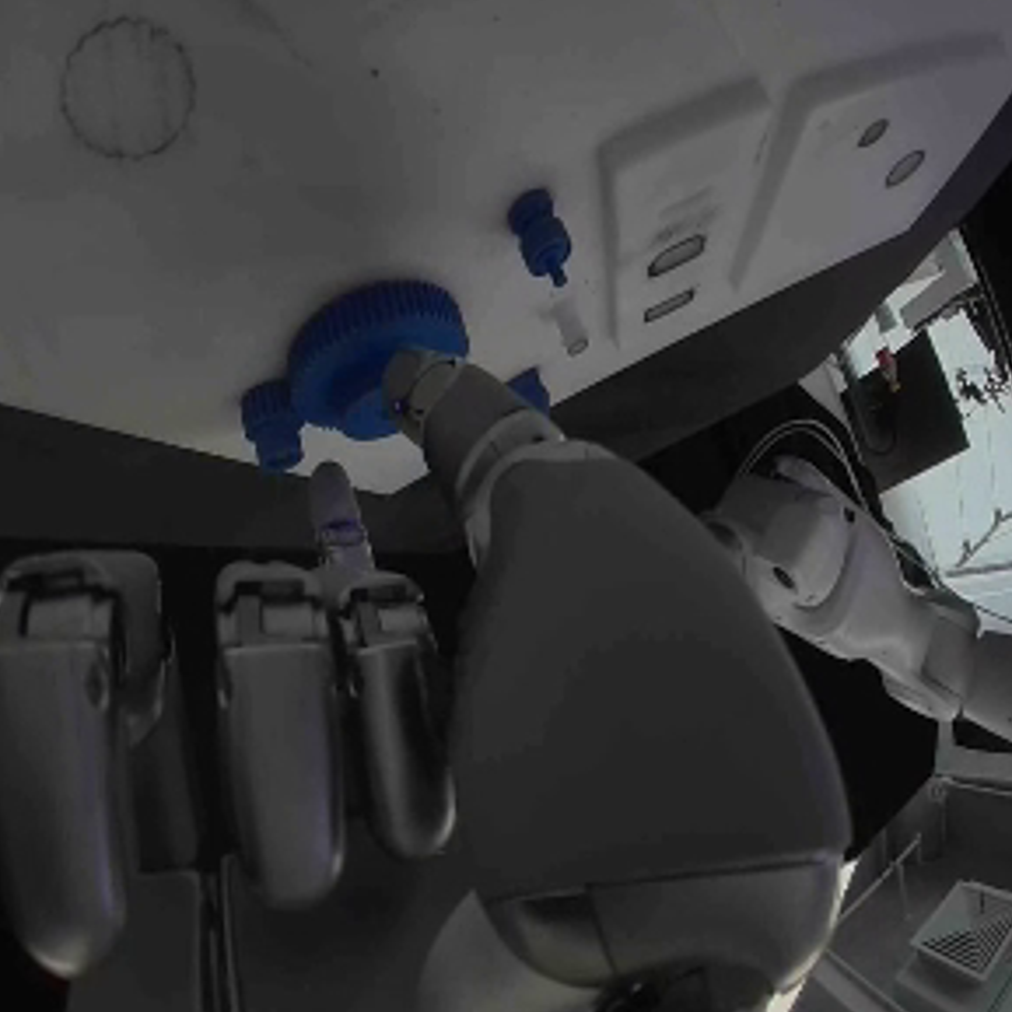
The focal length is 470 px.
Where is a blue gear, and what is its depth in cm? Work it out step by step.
Pixel: (334, 369)
Endpoints: (308, 420), (433, 288)
Span in pixels = √((433 − 308)² + (420 − 288)²) = 182 px
Actual span ≈ 5.4 cm
Depth = focal length × actual span / span in pixels = 470 × 5.4 / 182 = 13.9 cm
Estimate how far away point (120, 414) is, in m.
0.12
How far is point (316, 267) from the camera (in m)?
0.11
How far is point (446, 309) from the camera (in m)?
0.14
